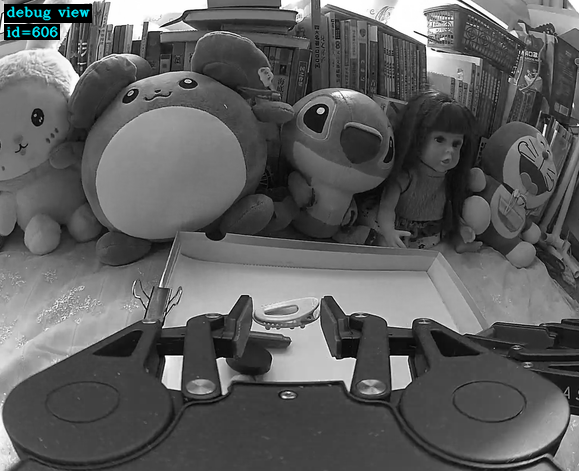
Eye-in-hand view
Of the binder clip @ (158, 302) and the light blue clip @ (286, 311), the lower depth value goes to the light blue clip.
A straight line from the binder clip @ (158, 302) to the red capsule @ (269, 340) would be 3.5 in long.
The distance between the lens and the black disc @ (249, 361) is 7.4 in.
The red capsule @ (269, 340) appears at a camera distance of 8.4 in.
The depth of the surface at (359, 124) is 11.1 in.
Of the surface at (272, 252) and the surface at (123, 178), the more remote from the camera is the surface at (272, 252).
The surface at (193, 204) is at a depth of 10.1 in.
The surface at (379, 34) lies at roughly 14.6 in from the camera.
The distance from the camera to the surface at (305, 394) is 2.3 in.
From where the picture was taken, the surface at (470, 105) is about 15.9 in away.
